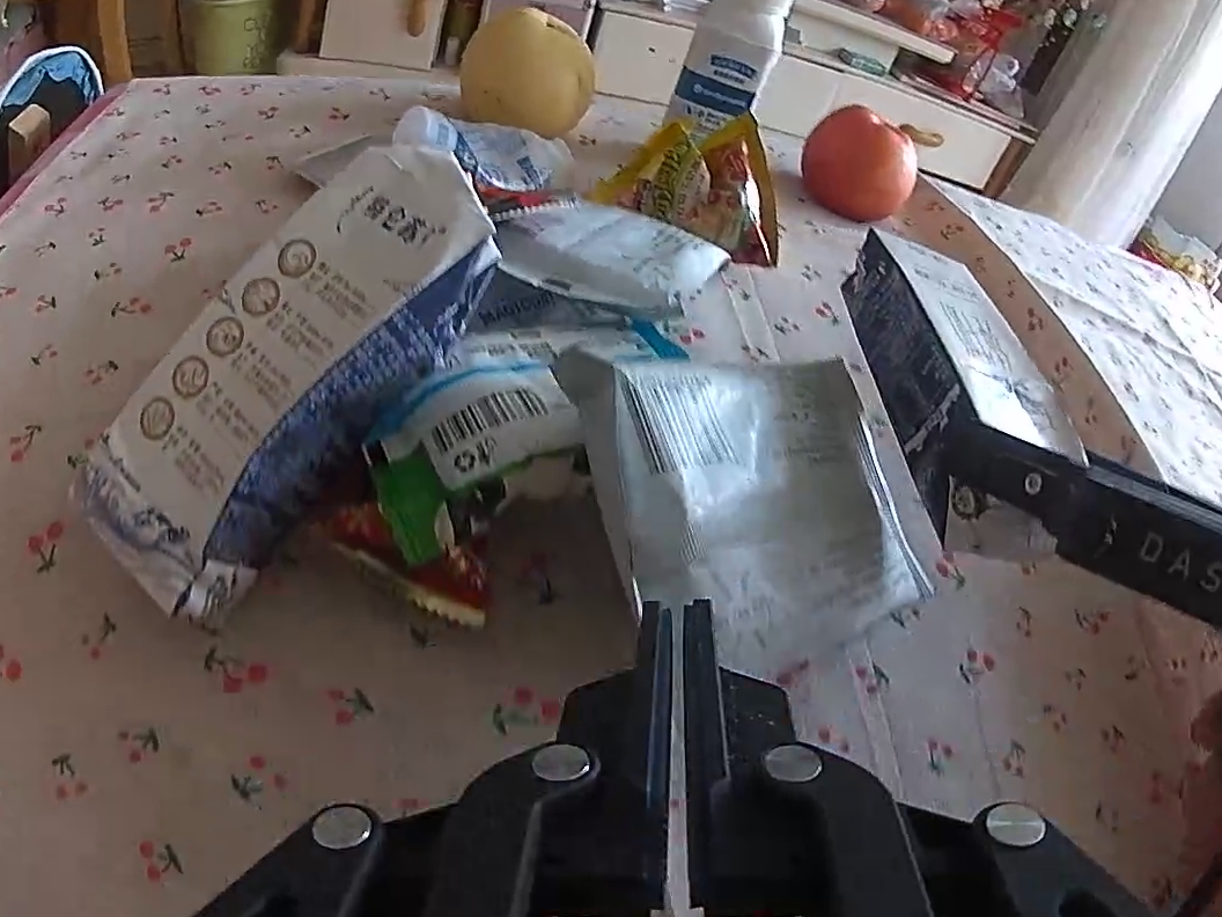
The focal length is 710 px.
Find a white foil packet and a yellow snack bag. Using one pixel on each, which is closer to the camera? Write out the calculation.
White foil packet: at (756, 489), depth: about 17.8 cm
Yellow snack bag: at (700, 183), depth: about 33.4 cm
Comparison: 17.8 < 33.4
Answer: white foil packet
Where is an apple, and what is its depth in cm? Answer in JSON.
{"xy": [861, 163], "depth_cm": 41.7}
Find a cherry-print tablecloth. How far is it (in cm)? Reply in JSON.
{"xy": [110, 728], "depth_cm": 12.7}
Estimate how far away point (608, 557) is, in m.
0.217
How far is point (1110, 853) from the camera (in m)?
0.186
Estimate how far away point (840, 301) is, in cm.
36.8
